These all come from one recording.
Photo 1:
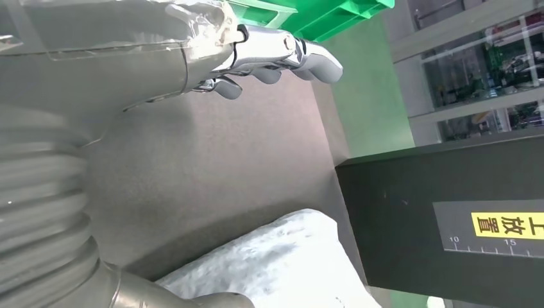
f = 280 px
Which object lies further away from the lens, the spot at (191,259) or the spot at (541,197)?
the spot at (541,197)
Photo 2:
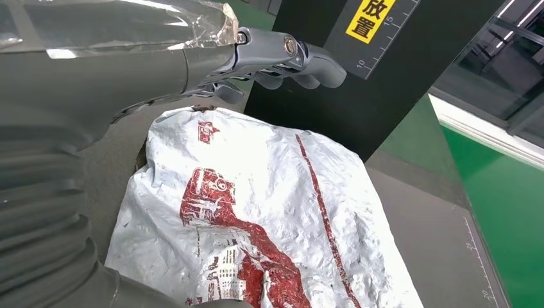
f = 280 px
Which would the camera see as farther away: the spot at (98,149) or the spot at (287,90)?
the spot at (287,90)
